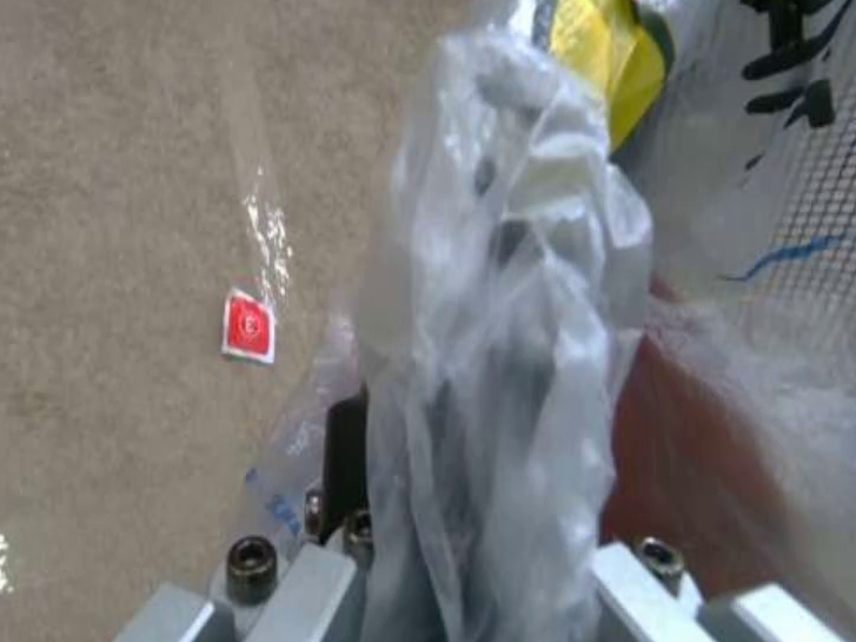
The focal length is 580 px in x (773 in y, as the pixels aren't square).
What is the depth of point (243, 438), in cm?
49.2
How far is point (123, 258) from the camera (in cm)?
51.4
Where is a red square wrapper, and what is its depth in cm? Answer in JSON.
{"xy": [247, 324], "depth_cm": 52.5}
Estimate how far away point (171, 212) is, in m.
0.545
